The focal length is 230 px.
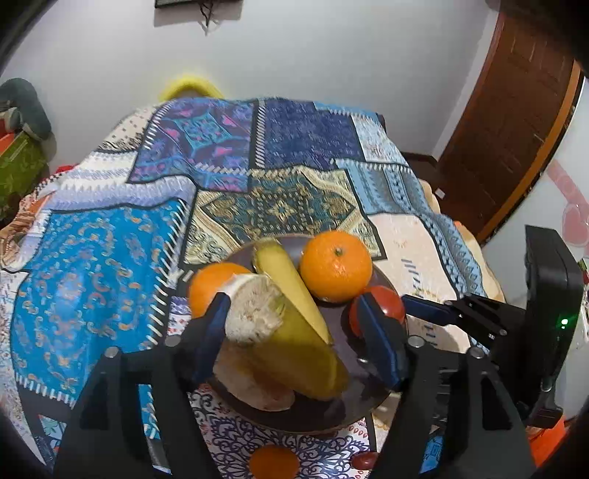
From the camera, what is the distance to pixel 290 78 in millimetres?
998

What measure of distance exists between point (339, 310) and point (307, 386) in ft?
0.328

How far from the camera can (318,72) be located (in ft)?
3.303

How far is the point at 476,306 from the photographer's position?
0.146 metres

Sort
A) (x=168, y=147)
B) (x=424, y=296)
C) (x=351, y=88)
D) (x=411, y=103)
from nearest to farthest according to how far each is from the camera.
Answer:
(x=424, y=296), (x=168, y=147), (x=351, y=88), (x=411, y=103)

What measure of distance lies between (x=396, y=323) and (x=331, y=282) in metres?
0.096

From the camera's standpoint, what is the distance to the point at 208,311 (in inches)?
3.83

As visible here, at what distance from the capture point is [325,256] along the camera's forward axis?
0.189 meters

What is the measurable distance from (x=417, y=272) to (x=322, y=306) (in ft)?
0.449

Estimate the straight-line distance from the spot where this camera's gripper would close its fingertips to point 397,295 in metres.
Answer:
0.100

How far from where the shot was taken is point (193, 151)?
313mm

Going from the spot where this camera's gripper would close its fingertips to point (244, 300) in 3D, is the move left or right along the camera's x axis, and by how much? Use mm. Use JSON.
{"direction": "left", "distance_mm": 29}

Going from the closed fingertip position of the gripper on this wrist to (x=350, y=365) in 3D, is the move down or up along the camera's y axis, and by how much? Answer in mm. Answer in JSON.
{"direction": "down", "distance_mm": 77}

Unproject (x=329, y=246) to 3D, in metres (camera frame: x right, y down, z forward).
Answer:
(0.029, 0.008, 0.192)

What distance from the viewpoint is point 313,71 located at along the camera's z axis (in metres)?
0.994

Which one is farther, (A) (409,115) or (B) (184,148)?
(A) (409,115)

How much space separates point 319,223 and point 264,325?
0.643 feet

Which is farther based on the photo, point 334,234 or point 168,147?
point 168,147

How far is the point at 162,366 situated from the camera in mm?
61

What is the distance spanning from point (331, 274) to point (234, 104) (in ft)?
1.373

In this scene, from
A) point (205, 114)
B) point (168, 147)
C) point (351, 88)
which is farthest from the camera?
point (351, 88)

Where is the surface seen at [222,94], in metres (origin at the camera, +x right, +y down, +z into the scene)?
(-0.376, -0.736, 0.959)

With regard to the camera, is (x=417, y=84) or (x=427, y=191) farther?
(x=417, y=84)

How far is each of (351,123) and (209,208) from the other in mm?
357

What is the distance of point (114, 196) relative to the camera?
23.3cm

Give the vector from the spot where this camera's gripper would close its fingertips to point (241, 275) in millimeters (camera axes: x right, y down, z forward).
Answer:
(-35, -10, 14)

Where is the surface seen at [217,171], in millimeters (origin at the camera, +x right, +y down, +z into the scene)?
(-117, -99, 319)
